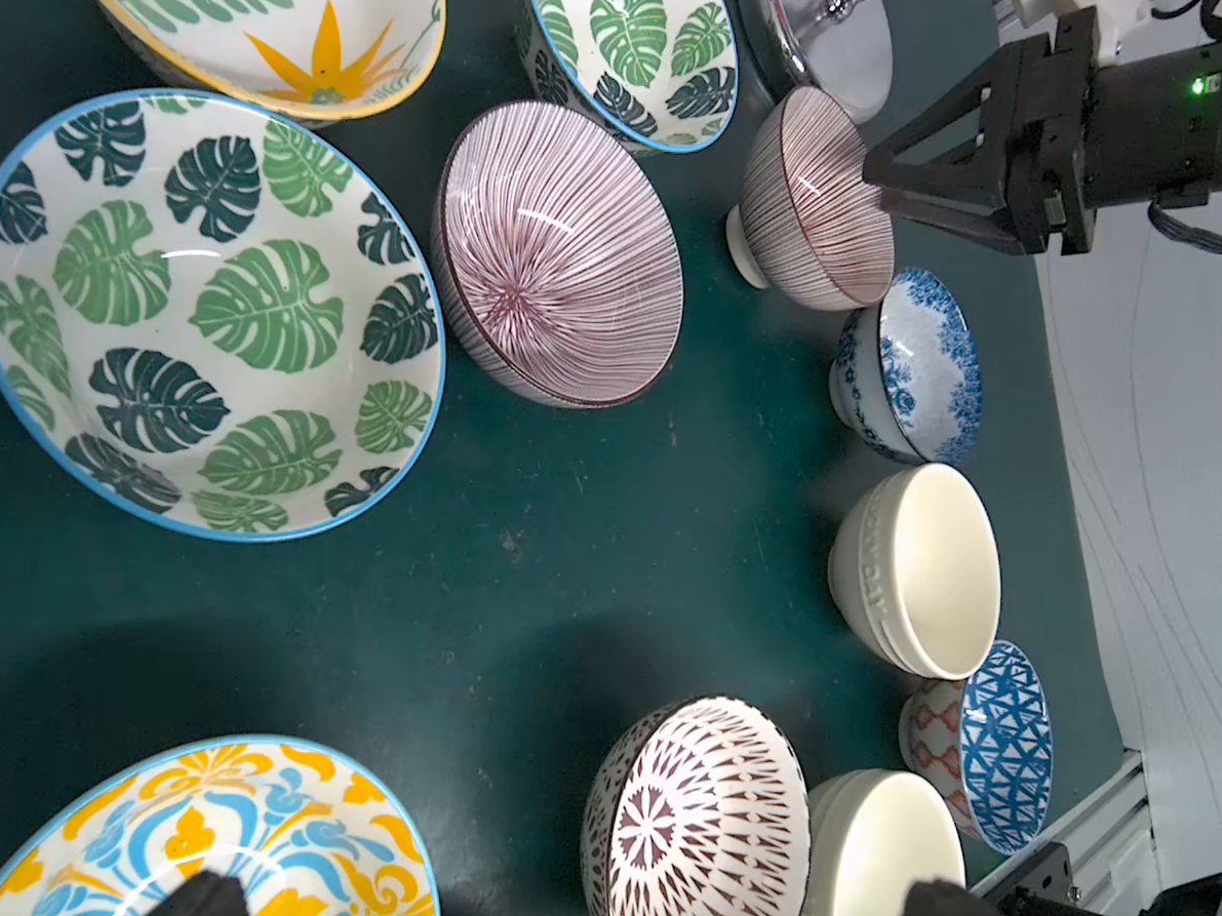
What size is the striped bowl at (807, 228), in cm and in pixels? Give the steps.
Actual size ≈ 10.0 cm
Edge pixels: (790, 297), (853, 125)
Size in pixels = √((853 − 790)² + (297 − 125)²) = 183 px
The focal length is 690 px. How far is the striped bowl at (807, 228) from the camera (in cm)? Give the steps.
Depth = focal length × actual size / size in pixels = 690 × 10.0 / 183 = 37.7 cm
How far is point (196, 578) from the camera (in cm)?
22.8
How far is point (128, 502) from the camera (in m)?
0.173
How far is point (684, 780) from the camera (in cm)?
31.8
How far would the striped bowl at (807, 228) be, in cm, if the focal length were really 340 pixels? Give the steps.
Depth = focal length × actual size / size in pixels = 340 × 10.0 / 183 = 18.6 cm
